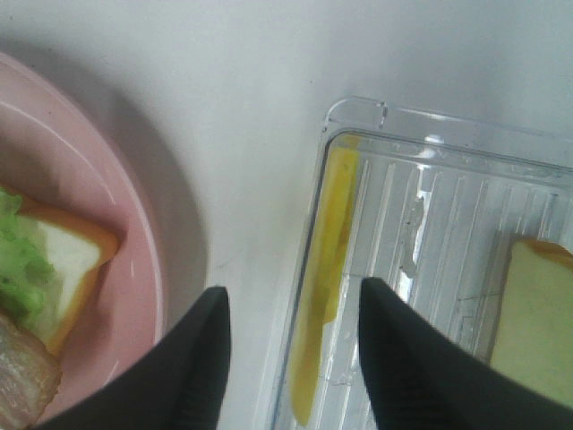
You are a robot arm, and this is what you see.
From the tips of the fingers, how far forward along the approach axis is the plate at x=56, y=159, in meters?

The plate at x=56, y=159 is 0.09 m ahead.

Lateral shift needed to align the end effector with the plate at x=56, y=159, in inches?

I'd say 4 in to the left.

